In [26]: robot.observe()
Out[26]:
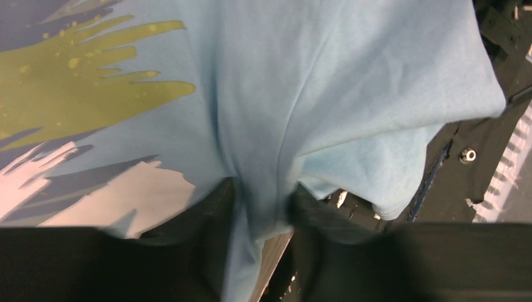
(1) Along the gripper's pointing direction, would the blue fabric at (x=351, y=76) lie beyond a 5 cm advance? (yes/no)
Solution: No.
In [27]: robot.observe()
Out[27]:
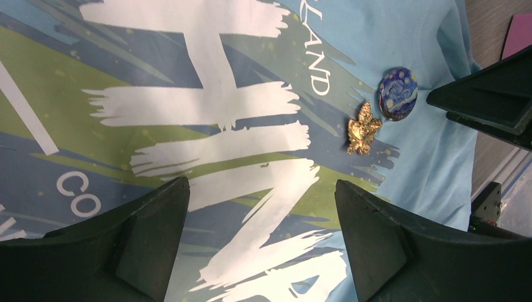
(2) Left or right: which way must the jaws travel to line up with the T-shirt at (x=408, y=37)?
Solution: right
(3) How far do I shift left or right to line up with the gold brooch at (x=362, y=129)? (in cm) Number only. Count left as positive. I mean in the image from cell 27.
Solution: -8.1
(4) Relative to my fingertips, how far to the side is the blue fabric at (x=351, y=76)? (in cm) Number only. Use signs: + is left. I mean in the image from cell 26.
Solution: -4.3
